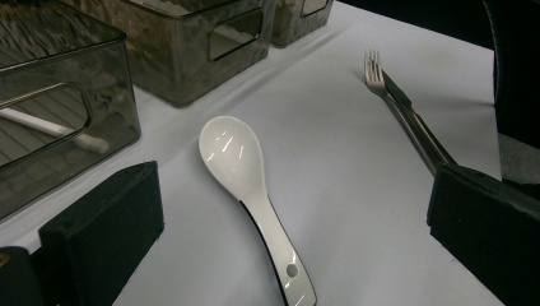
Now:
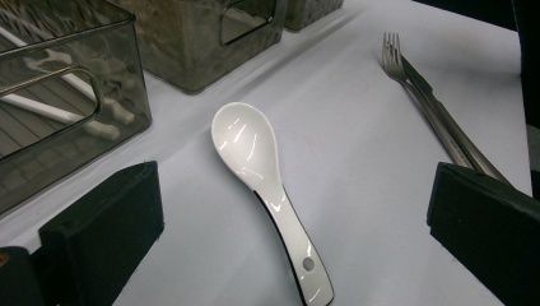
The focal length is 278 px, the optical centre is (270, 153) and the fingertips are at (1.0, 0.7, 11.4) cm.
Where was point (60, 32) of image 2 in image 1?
[52, 49]
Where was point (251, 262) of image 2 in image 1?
[239, 267]
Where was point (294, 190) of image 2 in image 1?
[279, 200]
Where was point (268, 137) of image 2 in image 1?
[254, 148]
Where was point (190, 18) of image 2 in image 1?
[179, 35]
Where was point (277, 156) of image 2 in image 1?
[262, 167]
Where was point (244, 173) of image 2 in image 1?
[230, 184]
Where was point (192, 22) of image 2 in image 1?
[181, 39]
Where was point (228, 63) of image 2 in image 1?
[216, 77]
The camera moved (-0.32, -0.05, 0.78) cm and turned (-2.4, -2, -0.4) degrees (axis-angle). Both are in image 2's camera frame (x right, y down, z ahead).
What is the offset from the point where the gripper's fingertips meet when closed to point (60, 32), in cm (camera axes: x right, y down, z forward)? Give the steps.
Match in image 1: (52, 49)
Lens distortion: small
With the camera's turn undone = (52, 49) rotated by (2.4, 2, 0.4) degrees = (65, 37)
Parallax in x = 65 − 60 = 5 px, too small to triangulate
Depth by eye ≈ 21.0 cm
Right of the camera ≈ -16.1 cm
Down from the camera ≈ -9.2 cm
From the fingertips = (right, down, depth) − fingertips = (-16.1, -9.2, 21.0) − (1.0, 0.7, 11.4) = (-17.1, -9.9, 9.6) cm
Between the fingers? no
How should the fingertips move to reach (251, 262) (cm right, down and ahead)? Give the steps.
Match in image 1: (239, 267)
Lens distortion: small
With the camera's turn undone = (239, 267) rotated by (2.4, 2, 0.4) degrees = (248, 253)
Parallax in y = 253 − 262 = -9 px, too small to triangulate
Depth by eye ≈ 14.8 cm
Right of the camera = (x − centre x) × depth ÷ focal length = (251 − 270) × 14.8 ÷ 278 = -1.0 cm
Down from the camera = (y − centre y) × depth ÷ focal length = (262 − 153) × 14.8 ÷ 278 = 5.8 cm
From the fingertips = (right, down, depth) − fingertips = (-1.0, 5.8, 14.8) − (1.0, 0.7, 11.4) = (-2.0, 5.1, 3.4) cm
Between the fingers? no
